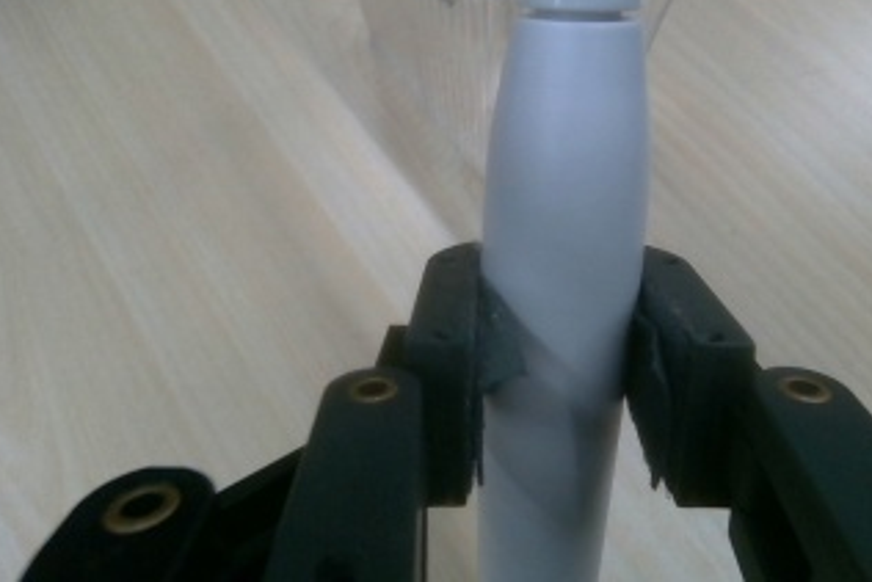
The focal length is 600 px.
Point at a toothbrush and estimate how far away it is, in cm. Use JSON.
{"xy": [572, 133], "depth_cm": 7.9}
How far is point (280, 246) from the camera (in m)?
0.236
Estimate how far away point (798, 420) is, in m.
0.064
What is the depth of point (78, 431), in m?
0.206
